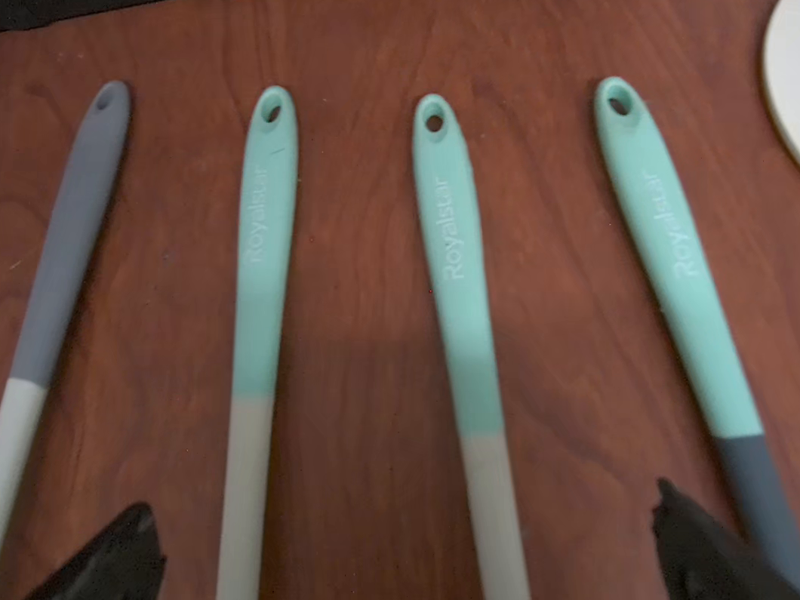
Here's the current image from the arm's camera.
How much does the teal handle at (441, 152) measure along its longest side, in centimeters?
about 11.1 centimeters
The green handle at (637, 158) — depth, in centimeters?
about 16.8 centimeters
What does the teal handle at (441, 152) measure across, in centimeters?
about 1.7 centimeters
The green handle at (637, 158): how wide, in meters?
about 0.017 meters
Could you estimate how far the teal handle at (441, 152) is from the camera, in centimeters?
about 17.5 centimeters
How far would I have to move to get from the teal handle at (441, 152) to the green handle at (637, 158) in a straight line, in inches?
about 2.6 inches
